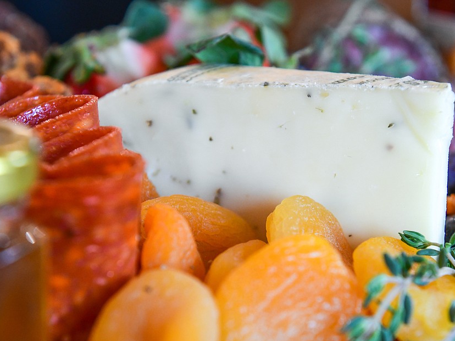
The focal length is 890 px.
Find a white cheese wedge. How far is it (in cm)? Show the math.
Position in the image: (295, 143)
Edges: (99, 114), (447, 163)
Size in pixels = sqrt((447 - 99)^2 + (163 - 114)^2) = 351 px
Real size ≈ 10.1 cm
Depth = focal length * real size / size in pixels = 890 * 10.1 / 351 = 25.6 cm
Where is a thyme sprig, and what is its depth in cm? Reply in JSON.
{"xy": [401, 312], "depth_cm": 19.8}
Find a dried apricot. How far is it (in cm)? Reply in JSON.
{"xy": [284, 313], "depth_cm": 20.0}
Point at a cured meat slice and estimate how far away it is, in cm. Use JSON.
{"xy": [88, 238], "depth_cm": 19.8}
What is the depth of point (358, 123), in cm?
24.8
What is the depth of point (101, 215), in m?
0.20
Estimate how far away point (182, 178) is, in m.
0.28
